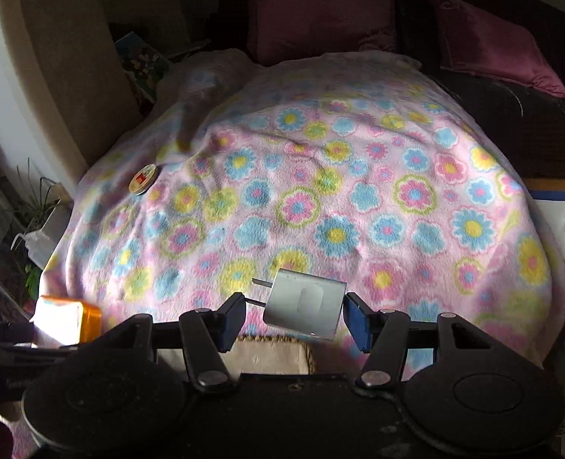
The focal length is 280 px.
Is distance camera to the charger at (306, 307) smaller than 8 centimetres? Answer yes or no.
no
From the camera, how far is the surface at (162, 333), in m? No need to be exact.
0.09 metres
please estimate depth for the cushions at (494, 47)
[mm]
693 millimetres
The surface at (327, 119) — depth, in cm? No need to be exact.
53 centimetres
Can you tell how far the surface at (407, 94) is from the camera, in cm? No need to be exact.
59 centimetres
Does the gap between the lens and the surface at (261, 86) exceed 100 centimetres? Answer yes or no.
no
